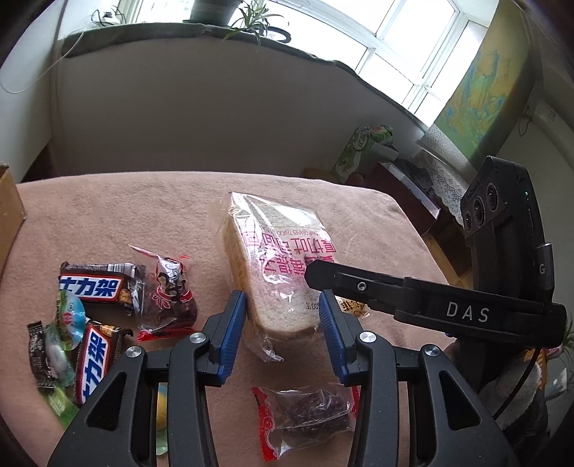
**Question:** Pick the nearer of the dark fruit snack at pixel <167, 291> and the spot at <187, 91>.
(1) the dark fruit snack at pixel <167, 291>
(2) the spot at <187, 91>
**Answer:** 1

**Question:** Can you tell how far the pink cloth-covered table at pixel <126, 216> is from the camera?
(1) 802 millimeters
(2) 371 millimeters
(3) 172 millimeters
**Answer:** 3

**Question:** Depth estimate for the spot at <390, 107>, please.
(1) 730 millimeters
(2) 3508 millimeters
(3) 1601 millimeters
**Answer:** 1

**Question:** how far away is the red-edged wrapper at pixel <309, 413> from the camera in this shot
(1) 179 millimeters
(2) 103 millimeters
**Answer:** 2

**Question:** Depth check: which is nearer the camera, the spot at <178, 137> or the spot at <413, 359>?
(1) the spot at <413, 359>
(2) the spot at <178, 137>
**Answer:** 1

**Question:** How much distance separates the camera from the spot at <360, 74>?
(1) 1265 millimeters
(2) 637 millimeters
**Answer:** 1

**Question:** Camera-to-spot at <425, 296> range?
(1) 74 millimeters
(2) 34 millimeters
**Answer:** 1

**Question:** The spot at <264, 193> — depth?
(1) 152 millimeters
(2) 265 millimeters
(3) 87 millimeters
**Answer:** 2

